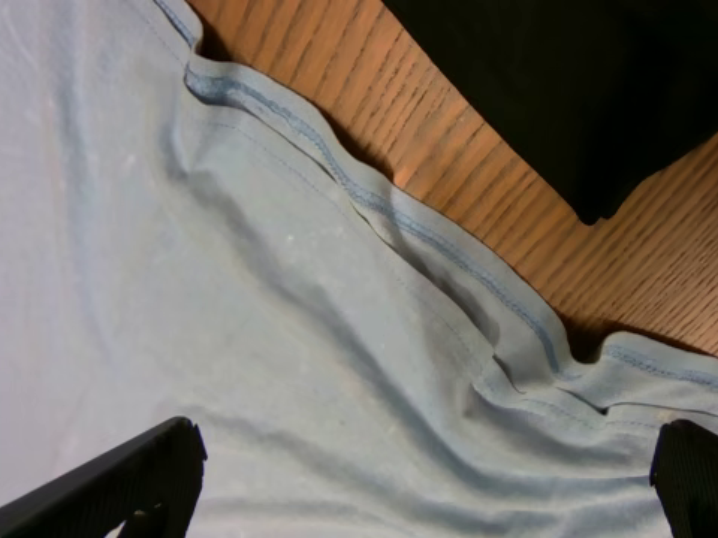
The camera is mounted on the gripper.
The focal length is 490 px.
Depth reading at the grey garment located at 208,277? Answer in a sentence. The camera is separated from the grey garment located at 208,277 by 24.0 cm.
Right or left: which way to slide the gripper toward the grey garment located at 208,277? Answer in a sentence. In the photo, the grey garment located at 208,277 is found to the left of the gripper.
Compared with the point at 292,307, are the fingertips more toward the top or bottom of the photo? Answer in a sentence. The fingertips are closer to the bottom edge than the point at 292,307.
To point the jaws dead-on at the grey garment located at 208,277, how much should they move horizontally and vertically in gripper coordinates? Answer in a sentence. The in-plane displacement from the gripper axis to the grey garment located at 208,277 amounts to 11.0 cm to the left and 3.3 cm down.
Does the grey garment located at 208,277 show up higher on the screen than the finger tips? Yes.
